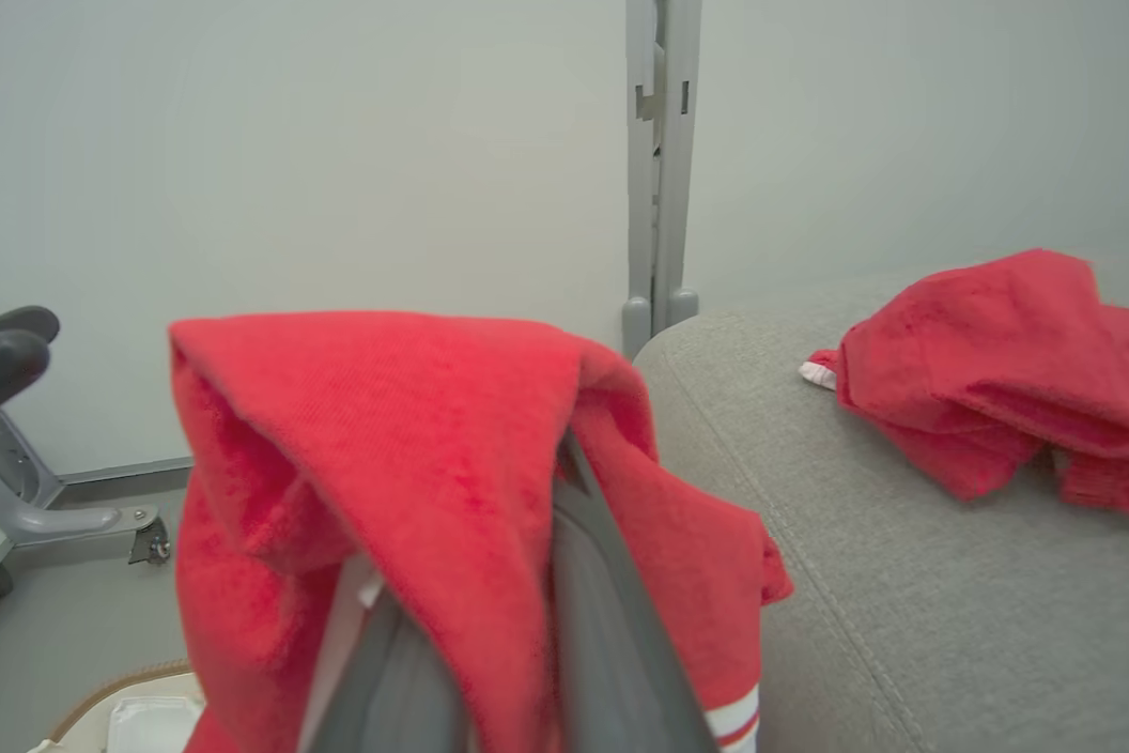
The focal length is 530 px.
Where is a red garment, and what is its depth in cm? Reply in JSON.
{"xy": [995, 367], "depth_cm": 21.8}
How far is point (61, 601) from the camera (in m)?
0.724
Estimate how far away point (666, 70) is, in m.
0.603
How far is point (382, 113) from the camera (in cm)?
60.2
